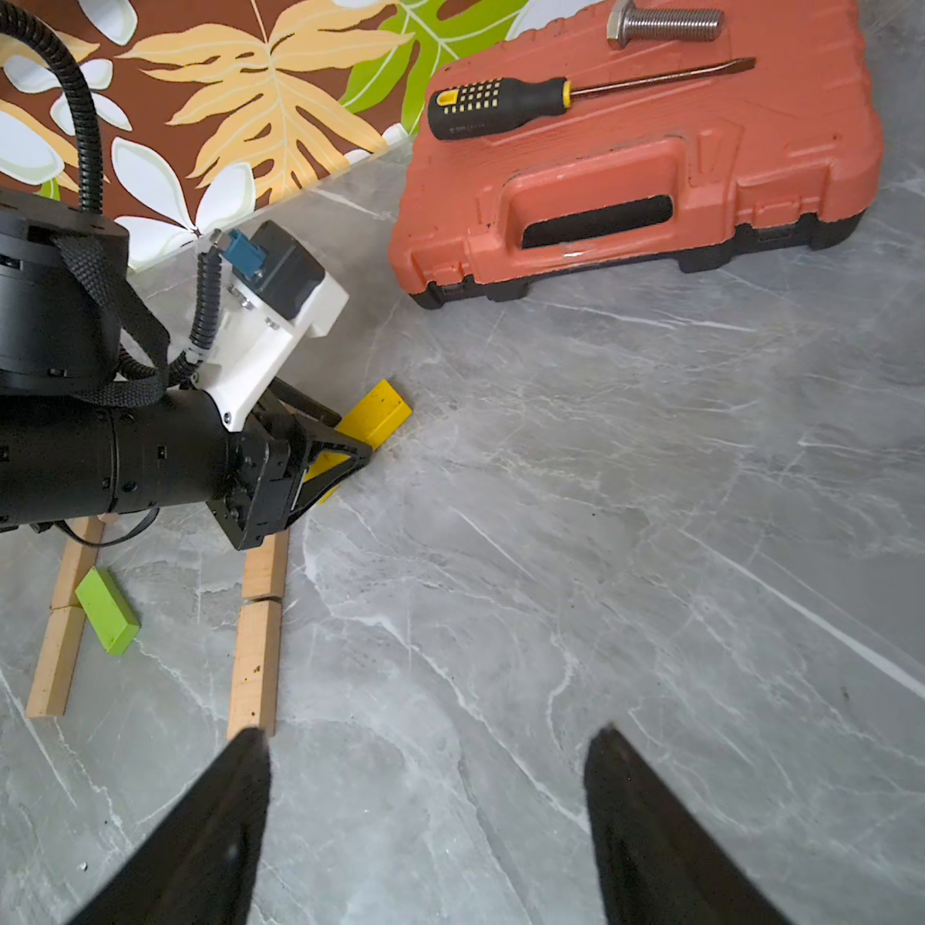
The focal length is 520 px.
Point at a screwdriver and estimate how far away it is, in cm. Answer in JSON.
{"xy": [560, 92], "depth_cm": 31.8}
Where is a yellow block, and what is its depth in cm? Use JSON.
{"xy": [376, 410], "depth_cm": 36.1}
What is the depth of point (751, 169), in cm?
25.9
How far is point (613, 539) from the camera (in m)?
0.277
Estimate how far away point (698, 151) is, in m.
0.275
